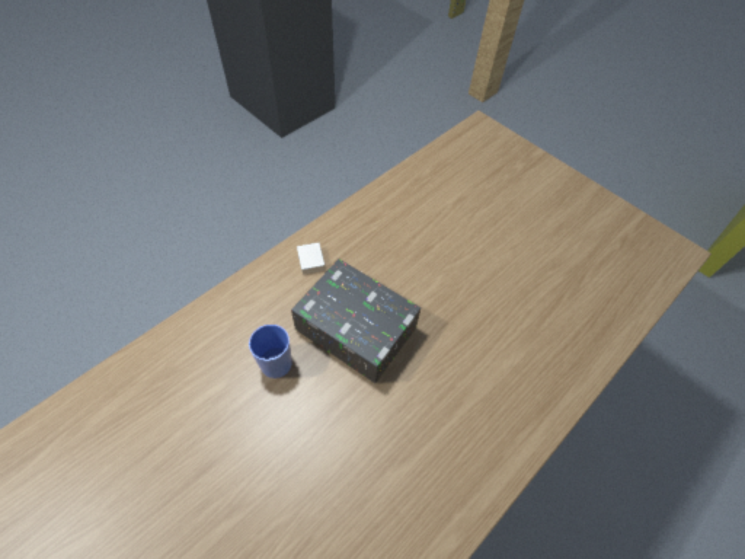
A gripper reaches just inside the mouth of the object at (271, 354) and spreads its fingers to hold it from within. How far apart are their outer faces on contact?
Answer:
5.7 cm
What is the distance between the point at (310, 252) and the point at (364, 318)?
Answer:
20.0 cm
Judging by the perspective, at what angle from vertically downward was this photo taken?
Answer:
34°
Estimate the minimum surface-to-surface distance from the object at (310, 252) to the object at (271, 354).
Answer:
15.2 cm
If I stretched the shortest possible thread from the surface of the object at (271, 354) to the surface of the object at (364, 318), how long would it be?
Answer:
3.7 cm
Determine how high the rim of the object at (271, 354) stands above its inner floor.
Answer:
7.3 cm
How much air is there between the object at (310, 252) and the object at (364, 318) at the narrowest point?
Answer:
3.5 cm
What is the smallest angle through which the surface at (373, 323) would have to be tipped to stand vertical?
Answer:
90°
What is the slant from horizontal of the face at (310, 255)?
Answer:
0°
